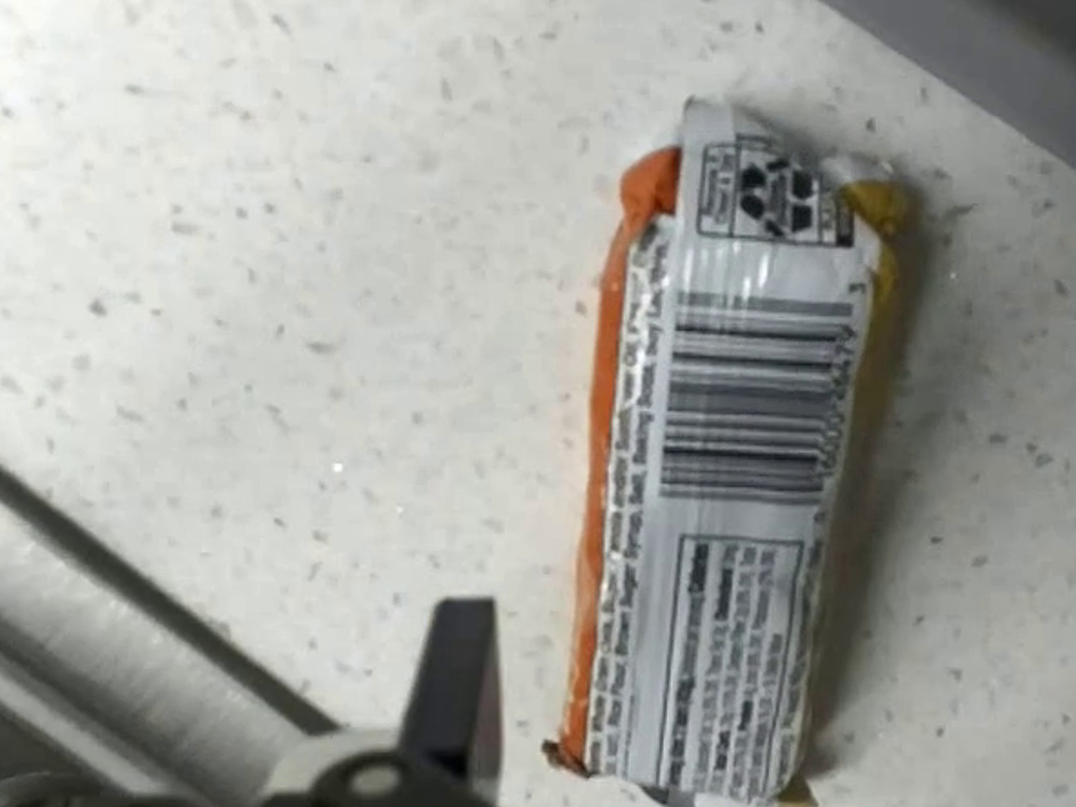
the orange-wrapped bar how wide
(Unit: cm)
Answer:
4.1 centimeters
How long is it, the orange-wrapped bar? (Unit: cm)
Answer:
10.9 centimeters
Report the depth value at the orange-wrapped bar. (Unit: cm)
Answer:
19.8 centimeters
